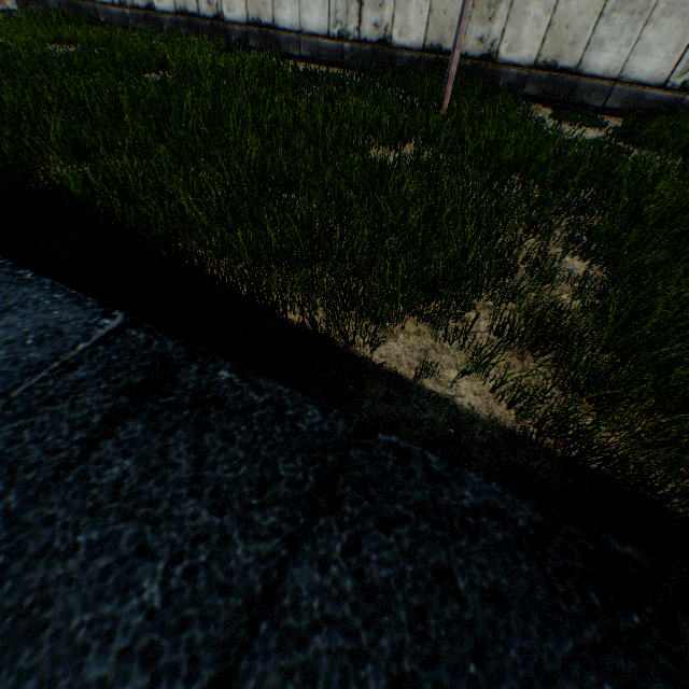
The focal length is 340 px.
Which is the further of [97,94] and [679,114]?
[679,114]

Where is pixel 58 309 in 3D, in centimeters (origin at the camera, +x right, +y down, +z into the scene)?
(-239, -29, 288)

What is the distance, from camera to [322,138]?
6953mm

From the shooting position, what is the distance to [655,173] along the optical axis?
21.1ft

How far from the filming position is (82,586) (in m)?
1.65

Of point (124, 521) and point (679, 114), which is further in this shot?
point (679, 114)

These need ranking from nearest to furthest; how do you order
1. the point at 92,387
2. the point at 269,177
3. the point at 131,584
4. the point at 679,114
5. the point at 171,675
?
1. the point at 171,675
2. the point at 131,584
3. the point at 92,387
4. the point at 269,177
5. the point at 679,114

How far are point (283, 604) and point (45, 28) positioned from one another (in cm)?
2183

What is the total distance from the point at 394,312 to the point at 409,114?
747 centimetres

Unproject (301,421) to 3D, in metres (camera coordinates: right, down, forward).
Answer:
(-0.29, 0.52, 2.31)

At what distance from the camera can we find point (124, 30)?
1439 cm

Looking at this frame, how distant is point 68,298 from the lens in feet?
9.77

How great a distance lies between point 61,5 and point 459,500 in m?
27.0

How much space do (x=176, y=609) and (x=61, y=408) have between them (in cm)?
151

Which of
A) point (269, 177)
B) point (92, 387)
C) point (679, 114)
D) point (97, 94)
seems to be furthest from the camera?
point (679, 114)

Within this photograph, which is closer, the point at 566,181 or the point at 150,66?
the point at 566,181

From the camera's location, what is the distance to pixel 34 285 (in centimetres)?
306

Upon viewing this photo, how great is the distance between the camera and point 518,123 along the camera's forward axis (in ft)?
28.4

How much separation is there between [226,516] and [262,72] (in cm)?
1374

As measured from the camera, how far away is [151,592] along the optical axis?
1.65 m

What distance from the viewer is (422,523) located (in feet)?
6.33

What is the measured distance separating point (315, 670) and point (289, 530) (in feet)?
1.90

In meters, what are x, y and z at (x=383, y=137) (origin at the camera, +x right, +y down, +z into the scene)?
(0.88, -4.63, 7.70)
